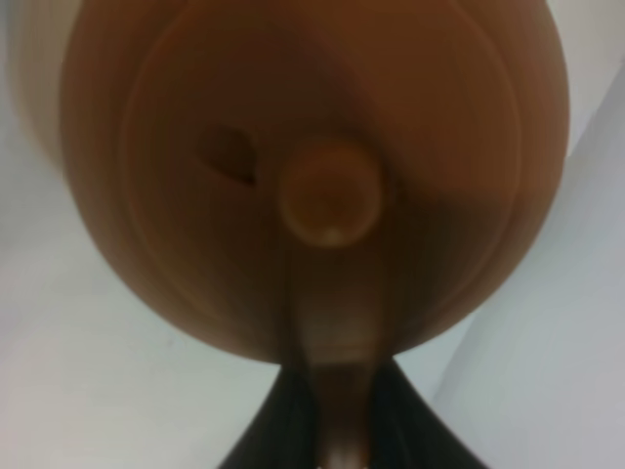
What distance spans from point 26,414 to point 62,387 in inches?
0.70

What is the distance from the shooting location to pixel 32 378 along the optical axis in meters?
0.230

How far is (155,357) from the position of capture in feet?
0.912

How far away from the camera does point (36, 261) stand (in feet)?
0.613

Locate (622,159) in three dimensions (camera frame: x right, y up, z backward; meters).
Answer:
(0.258, 0.065, -0.492)

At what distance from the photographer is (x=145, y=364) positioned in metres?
0.277

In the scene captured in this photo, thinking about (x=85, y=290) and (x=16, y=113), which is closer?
(x=16, y=113)

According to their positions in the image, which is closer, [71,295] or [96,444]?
[71,295]

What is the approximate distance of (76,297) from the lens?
0.212 m

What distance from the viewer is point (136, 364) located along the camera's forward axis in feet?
0.893

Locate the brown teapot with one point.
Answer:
[322, 166]

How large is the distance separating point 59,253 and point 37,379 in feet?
0.230

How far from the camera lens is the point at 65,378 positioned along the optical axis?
9.63 inches

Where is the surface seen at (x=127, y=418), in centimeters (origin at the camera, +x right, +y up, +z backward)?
(-9.4, -9.3, -30.5)

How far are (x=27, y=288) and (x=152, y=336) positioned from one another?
0.258 ft

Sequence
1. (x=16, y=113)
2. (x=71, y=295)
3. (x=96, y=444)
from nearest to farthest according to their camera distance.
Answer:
1. (x=16, y=113)
2. (x=71, y=295)
3. (x=96, y=444)

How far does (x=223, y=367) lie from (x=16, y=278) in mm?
164

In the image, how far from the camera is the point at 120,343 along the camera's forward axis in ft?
0.824
